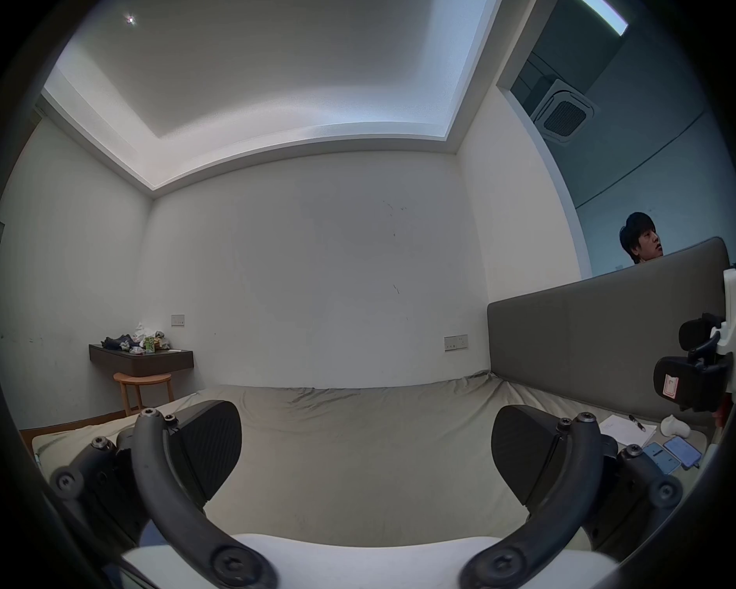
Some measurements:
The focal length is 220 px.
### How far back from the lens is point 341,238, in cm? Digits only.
154.2

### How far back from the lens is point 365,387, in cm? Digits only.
139.1

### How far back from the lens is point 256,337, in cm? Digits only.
142.6

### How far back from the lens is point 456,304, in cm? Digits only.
147.9

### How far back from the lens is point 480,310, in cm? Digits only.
147.1

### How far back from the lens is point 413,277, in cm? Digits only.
150.4

